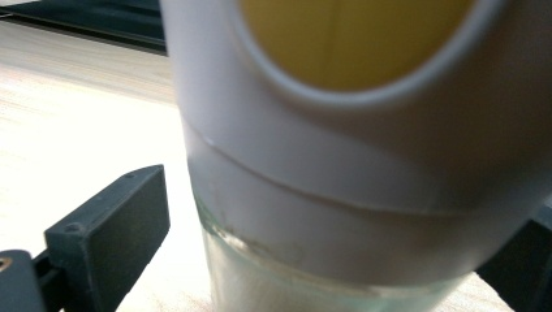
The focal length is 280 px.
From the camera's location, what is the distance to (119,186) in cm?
7.4

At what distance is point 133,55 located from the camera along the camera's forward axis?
15.76 inches

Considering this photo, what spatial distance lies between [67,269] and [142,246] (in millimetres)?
20

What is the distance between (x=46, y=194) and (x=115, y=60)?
25.7 cm

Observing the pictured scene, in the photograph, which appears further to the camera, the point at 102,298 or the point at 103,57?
the point at 103,57

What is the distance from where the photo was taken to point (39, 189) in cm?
18.7

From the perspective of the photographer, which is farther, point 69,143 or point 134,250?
point 69,143

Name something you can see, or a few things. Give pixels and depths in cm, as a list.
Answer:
- pale wooden tabletop (83, 105): 27.5 cm

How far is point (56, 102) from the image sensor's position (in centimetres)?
27.6

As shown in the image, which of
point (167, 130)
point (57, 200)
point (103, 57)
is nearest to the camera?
point (57, 200)

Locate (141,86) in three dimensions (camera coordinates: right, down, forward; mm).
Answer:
(-153, -79, 321)

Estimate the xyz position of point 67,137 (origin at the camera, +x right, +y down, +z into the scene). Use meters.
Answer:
(-0.173, -0.015, 0.233)

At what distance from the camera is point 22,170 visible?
0.199 metres

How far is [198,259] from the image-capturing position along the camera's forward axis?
15.7 centimetres

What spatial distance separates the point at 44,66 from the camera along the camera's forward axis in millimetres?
338

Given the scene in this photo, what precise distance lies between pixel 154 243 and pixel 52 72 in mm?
357

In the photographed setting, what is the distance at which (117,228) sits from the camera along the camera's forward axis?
65 mm
